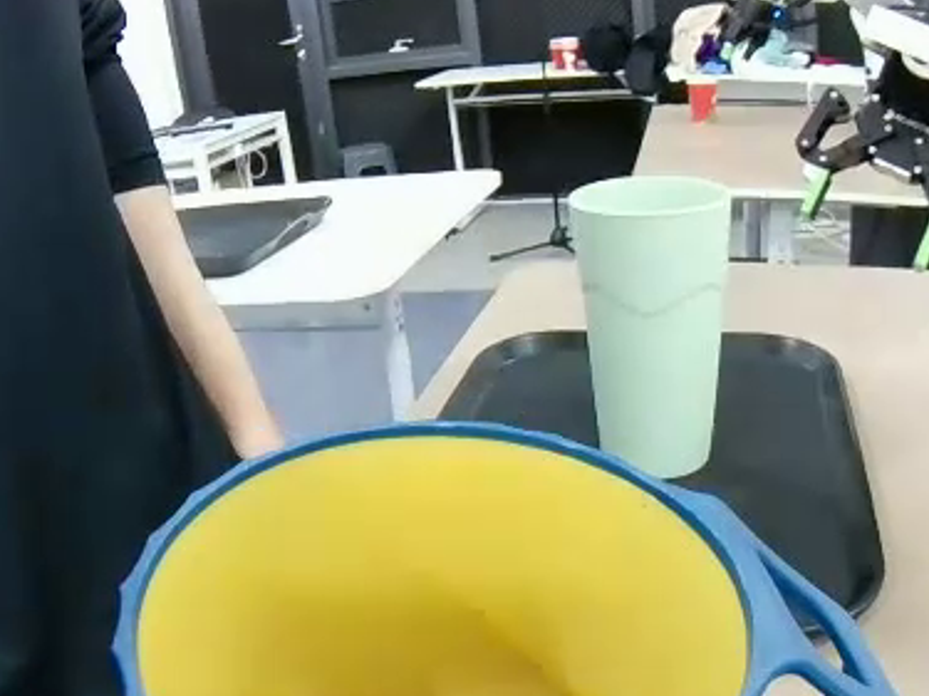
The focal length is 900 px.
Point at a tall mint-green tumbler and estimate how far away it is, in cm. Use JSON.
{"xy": [650, 234], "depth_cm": 42.8}
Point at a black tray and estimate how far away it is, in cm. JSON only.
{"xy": [786, 464], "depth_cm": 50.1}
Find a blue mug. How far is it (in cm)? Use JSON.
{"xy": [452, 667], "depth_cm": 14.7}
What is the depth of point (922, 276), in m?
0.767
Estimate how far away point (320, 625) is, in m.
0.137
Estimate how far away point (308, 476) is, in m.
0.127
